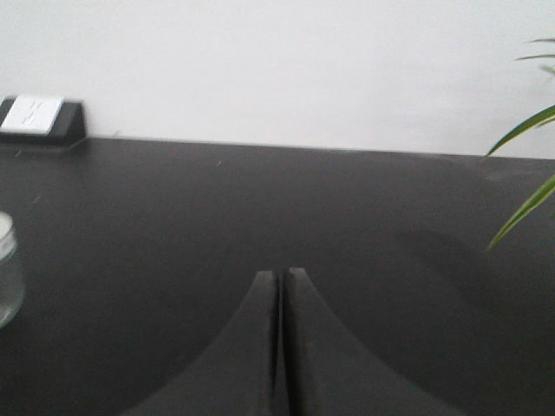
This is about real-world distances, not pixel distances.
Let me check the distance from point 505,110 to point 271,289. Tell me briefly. The distance is about 90.9 cm.
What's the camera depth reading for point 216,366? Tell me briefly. About 7.2 cm from the camera.
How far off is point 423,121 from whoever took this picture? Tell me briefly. That's 87.1 cm.
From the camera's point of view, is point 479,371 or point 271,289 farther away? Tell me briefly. Point 479,371, it's more distant.
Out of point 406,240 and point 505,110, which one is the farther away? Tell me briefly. Point 505,110 is the farther one.
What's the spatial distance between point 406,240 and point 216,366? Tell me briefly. Roughly 50.4 cm.
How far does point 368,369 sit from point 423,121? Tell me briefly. ~86.6 cm
